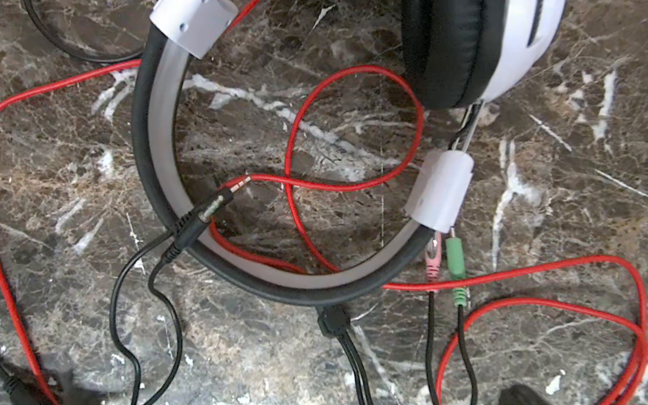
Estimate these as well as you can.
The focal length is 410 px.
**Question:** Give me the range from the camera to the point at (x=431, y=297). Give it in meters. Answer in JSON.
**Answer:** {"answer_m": 0.22}

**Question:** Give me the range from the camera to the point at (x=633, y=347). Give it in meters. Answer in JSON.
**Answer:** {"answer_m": 0.24}

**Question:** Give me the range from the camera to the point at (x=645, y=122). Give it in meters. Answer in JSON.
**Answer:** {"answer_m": 0.24}

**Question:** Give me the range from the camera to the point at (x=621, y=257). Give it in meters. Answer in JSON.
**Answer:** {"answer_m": 0.24}

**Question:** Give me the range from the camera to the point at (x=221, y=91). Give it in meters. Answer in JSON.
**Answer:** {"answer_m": 0.23}

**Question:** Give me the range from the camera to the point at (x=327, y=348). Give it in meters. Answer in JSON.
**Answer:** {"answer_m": 0.24}

